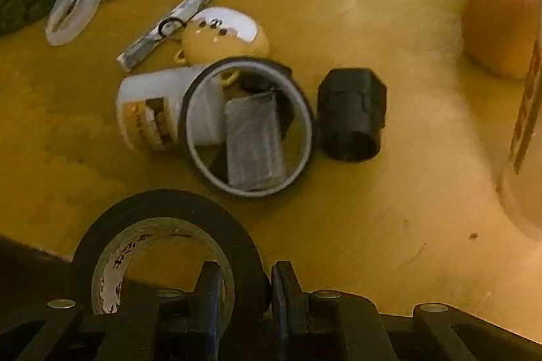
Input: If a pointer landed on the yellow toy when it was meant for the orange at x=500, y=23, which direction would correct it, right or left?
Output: right
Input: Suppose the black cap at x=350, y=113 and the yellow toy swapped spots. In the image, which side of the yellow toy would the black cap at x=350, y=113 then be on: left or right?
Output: left
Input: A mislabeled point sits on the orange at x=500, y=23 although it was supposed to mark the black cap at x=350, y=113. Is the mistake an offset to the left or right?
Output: right
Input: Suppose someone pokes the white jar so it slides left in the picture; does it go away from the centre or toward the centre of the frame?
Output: away from the centre
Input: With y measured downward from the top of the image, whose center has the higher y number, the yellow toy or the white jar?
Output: the white jar
